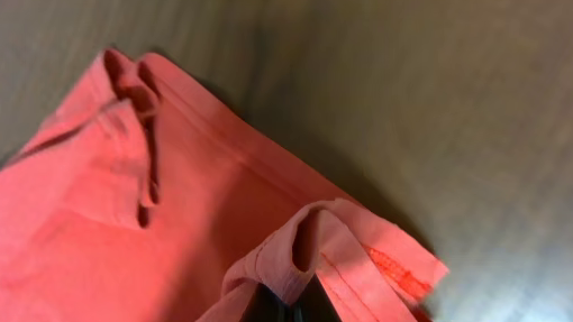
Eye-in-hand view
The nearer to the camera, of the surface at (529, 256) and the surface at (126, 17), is the surface at (529, 256).
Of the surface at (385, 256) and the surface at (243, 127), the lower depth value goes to the surface at (385, 256).
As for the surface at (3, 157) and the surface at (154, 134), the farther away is the surface at (3, 157).
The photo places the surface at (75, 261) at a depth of 0.222 meters.
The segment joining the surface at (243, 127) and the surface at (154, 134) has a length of 0.051 meters.
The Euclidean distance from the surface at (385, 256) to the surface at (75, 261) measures 0.185 meters.
